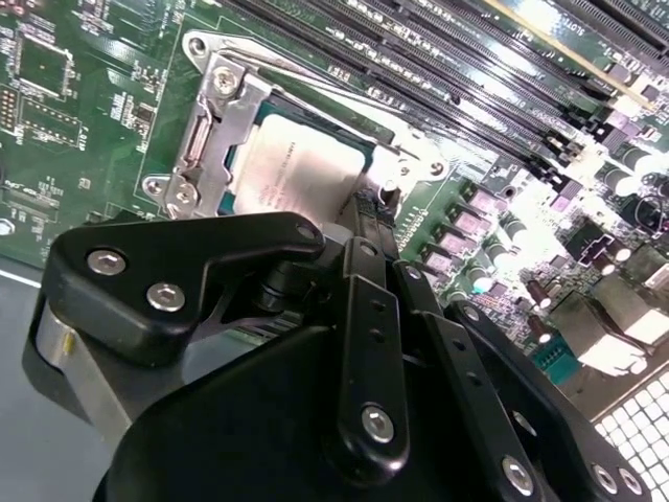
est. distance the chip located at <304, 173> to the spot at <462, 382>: 9.5 centimeters
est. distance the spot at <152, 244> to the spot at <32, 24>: 10.7 centimeters
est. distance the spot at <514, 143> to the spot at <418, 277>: 6.9 centimeters
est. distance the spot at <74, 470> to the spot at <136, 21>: 26.7 centimeters
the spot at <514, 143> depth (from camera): 15.1 centimeters
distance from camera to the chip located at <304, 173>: 15.0 centimeters
